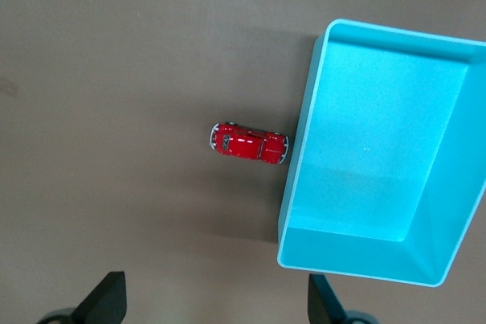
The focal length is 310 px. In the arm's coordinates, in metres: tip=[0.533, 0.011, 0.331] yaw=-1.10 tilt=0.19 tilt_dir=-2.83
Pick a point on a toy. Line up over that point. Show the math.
Toy: at (234, 139)
Spot straight below the gripper: (236, 149)
Offset right in the image ≈ -0.003 m
Offset up in the image ≈ 0.014 m
Image right, in the arm's axes = (cos(yaw), sin(yaw)) = (cos(-1.10), sin(-1.10)) = (0.454, -0.891)
Image up, in the arm's axes = (-sin(yaw), cos(yaw)) = (0.891, 0.454)
Move = offset right × image right + offset up × image up = -0.003 × (0.454, -0.891) + 0.014 × (0.891, 0.454) = (0.011, 0.009) m
Target = tip + move = (0.533, 0.011) + (0.011, 0.009) = (0.544, 0.020) m
Distance to move = √(0.011² + 0.009²) = 0.014 m
Already lined up (within 0.02 m)? 0.014 < 0.02, so yes
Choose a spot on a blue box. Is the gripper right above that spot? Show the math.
Blue box: at (391, 170)
Spot straight below the gripper: (236, 149)
Offset right in the image ≈ 0.243 m
Offset up in the image ≈ -0.046 m
Image right, in the arm's axes = (cos(yaw), sin(yaw)) = (cos(-1.10), sin(-1.10)) = (0.454, -0.891)
Image up, in the arm's axes = (-sin(yaw), cos(yaw)) = (0.891, 0.454)
Move = offset right × image right + offset up × image up = 0.243 × (0.454, -0.891) + (-0.046) × (0.891, 0.454) = (0.069, -0.237) m
Target = tip + move = (0.533, 0.011) + (0.069, -0.237) = (0.602, -0.226) m
Distance to move = √(0.069² + (-0.237)²) = 0.247 m
Lined up (within 0.02 m)? 0.247 ≥ 0.02, so no
